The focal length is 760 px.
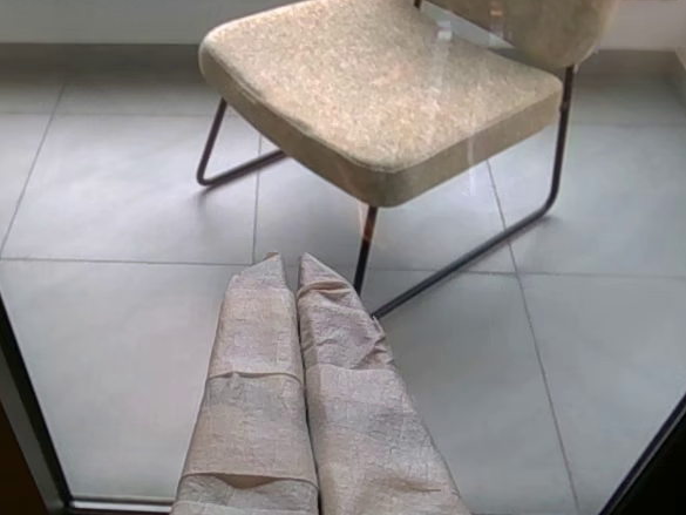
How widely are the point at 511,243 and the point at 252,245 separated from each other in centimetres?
53.6

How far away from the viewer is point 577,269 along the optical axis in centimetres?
162.4

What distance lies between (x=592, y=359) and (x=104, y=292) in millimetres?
931

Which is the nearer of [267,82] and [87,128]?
[267,82]

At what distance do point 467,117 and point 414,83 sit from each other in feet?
0.43

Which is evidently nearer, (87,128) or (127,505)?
(127,505)

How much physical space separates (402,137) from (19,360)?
722mm

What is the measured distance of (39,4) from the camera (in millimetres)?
1912

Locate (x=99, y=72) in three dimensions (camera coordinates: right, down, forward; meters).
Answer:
(-0.644, -0.488, 2.033)

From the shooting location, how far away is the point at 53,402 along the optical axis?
1.30 metres

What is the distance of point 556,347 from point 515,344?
73mm

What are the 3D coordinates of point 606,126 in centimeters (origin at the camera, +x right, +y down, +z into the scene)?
(61.8, -30.1, 197.3)

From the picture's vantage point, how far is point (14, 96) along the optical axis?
196.4 centimetres

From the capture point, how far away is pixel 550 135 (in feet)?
5.74

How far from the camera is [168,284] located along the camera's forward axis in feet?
5.01

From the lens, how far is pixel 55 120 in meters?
1.89

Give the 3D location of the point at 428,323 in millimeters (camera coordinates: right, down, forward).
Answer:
(162, 133, 1501)

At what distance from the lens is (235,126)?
187.0cm

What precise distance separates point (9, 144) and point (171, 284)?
64.3 centimetres

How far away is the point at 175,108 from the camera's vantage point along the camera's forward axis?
194.6cm
